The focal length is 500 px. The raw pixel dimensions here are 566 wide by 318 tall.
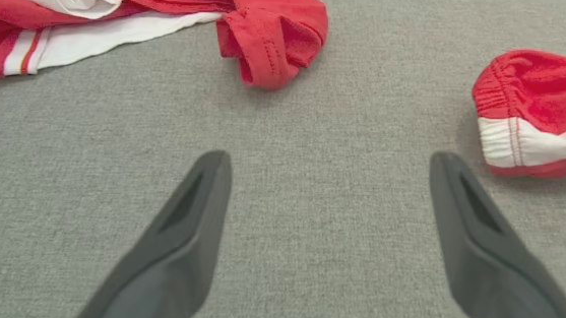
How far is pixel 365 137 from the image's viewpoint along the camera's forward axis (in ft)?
0.841

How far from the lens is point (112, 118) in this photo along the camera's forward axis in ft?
0.877

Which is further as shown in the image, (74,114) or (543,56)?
(74,114)

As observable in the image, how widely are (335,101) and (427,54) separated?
0.080 m

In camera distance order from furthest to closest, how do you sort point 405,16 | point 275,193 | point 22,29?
point 405,16 → point 22,29 → point 275,193

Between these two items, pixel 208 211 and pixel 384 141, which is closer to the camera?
pixel 208 211

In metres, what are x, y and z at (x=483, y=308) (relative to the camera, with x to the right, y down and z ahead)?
(0.032, 0.024, 0.078)

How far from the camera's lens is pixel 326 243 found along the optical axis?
0.699 ft

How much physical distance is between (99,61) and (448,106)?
20.9 centimetres

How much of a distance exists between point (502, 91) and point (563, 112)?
3.0 cm

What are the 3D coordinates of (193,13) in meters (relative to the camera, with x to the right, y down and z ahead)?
(-0.060, -0.099, 0.337)

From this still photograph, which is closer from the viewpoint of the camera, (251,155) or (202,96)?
(251,155)

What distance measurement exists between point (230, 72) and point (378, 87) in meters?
0.088

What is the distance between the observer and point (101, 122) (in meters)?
0.265

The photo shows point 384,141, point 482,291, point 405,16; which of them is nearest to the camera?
point 482,291

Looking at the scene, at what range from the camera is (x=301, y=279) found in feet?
0.665

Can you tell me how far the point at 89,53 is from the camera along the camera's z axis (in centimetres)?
30.9

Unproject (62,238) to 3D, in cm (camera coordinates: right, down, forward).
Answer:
(-9.2, 3.3, 21.5)

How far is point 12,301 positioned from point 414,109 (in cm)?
20.9

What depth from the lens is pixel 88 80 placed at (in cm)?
29.2

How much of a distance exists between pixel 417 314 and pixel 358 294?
0.079 feet

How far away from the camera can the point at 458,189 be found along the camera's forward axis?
0.091m

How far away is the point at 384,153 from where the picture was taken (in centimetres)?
24.8
